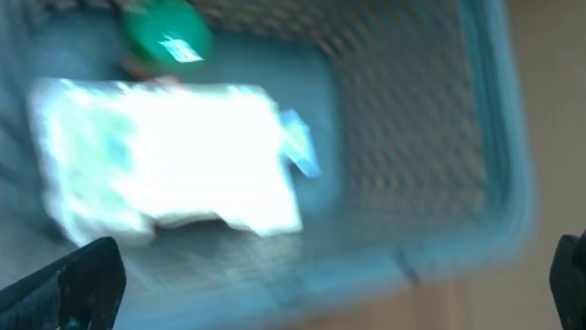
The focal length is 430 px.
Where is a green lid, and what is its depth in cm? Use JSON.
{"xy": [168, 33], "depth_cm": 38.5}
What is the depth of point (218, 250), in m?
0.362
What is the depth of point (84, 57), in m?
0.416
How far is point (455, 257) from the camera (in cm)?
31.4
